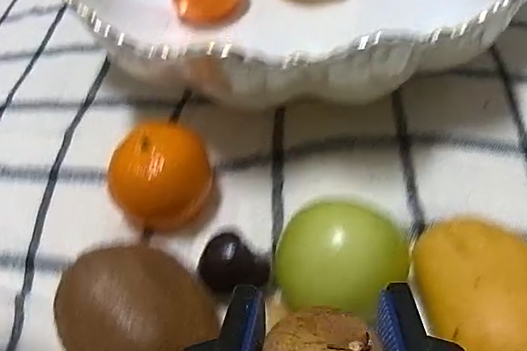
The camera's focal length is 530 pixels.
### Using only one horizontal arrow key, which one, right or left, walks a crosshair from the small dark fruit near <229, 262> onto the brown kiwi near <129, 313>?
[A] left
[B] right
A

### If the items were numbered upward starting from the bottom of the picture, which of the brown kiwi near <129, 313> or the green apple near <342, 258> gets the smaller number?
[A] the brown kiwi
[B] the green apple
A

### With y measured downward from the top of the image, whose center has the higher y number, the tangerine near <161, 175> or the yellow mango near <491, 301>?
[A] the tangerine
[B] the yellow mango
B

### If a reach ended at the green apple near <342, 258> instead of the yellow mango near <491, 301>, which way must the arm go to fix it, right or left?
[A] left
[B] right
B

